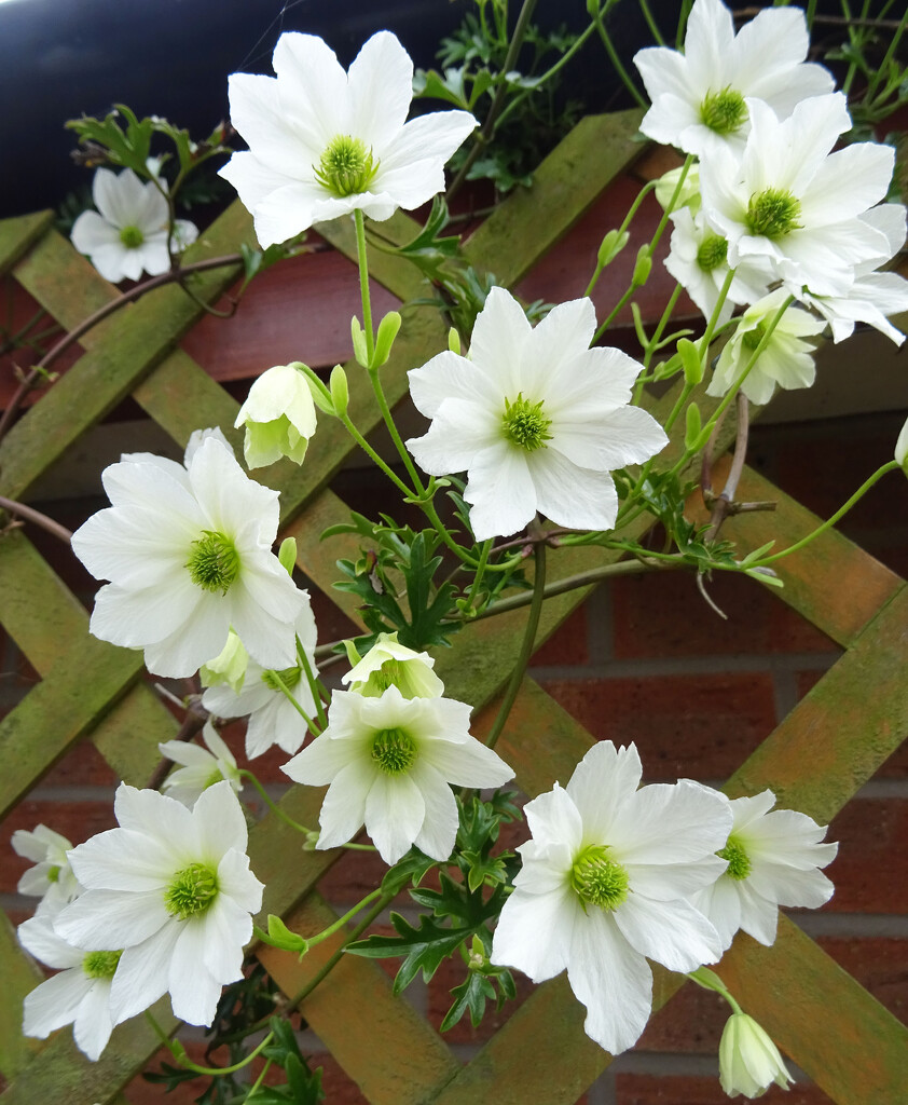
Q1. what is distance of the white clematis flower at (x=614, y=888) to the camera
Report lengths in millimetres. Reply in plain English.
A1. 343 millimeters, roughly.

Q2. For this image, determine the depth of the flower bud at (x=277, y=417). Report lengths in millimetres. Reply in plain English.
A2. Around 348 millimeters.

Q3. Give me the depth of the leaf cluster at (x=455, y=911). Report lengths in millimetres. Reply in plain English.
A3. Approximately 374 millimeters.

